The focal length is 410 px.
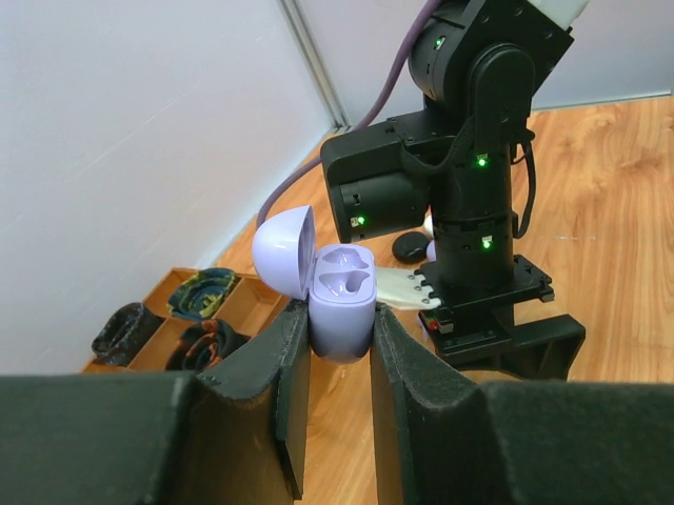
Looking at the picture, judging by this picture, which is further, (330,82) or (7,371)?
(330,82)

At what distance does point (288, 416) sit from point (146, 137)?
2.191ft

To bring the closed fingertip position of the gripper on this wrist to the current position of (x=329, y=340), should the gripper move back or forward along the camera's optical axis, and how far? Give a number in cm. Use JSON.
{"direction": "back", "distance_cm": 3.1}

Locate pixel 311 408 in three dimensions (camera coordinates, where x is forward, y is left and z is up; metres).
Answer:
(0.427, 0.034, -0.159)

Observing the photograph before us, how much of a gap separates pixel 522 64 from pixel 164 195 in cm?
60.3

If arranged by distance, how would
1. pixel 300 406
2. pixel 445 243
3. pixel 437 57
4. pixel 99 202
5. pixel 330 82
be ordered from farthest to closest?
pixel 330 82, pixel 99 202, pixel 445 243, pixel 437 57, pixel 300 406

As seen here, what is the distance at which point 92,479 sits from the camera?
0.029 meters

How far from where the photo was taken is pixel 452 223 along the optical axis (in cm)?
27.9

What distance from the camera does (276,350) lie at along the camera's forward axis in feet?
0.305

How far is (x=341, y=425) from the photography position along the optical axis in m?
0.403

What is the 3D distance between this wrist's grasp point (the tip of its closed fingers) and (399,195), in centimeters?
12.7

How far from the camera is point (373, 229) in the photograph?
0.877 ft

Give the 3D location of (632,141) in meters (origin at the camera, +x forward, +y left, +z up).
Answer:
(0.529, -0.376, 0.149)

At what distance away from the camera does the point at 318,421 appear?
416 millimetres

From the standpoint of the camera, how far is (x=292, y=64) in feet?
2.850

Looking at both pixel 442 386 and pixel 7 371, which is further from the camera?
pixel 7 371

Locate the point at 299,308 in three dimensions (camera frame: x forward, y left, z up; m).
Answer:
(0.126, 0.013, -0.016)

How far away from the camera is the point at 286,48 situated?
85.4 centimetres

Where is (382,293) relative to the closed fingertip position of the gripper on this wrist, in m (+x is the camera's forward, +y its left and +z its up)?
(0.160, -0.030, -0.009)

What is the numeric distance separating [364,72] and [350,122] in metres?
0.141

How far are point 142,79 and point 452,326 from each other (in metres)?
0.604

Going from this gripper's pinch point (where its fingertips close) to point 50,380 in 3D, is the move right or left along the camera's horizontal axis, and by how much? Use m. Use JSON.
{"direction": "left", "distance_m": 0.024}

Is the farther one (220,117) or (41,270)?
(220,117)

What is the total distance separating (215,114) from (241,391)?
0.751 m

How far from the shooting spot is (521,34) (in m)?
0.207

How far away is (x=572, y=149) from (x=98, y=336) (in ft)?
2.313

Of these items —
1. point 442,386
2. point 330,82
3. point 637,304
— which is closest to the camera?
point 442,386
